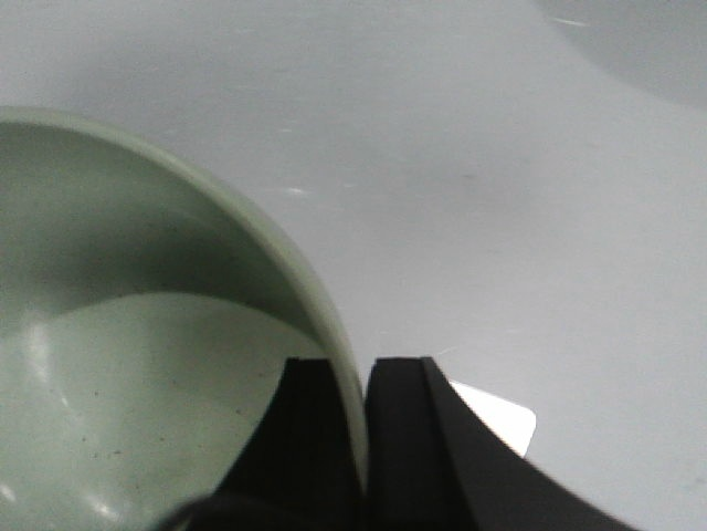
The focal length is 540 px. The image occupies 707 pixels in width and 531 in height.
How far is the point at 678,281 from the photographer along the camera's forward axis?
0.20m

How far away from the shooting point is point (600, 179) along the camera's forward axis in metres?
0.20

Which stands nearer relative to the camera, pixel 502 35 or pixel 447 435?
pixel 447 435

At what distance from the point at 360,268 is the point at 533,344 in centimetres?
7.3

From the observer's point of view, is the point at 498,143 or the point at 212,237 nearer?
the point at 212,237

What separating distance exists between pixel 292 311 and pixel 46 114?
13.0 centimetres

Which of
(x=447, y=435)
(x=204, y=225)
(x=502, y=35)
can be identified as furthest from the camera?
(x=502, y=35)

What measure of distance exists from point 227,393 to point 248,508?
3.88 inches

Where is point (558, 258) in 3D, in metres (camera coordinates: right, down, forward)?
(0.079, 0.002, 0.208)

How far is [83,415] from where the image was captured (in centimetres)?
16.1

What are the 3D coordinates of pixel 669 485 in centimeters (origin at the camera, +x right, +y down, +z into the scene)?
(12.2, 8.9, 20.9)

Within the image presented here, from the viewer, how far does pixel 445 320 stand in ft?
0.70

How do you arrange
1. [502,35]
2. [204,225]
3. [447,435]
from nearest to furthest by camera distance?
[447,435], [204,225], [502,35]

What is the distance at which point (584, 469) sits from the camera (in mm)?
212

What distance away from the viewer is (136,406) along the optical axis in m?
0.16

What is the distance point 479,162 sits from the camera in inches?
8.19

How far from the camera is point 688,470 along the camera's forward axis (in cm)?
20.9

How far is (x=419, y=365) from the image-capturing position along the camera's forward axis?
0.11 metres

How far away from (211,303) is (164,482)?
5.3 centimetres

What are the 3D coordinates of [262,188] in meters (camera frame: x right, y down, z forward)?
(-0.035, -0.025, 0.215)

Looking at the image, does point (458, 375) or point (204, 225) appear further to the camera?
point (458, 375)

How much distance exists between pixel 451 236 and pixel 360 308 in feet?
0.15

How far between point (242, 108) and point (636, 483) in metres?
0.21
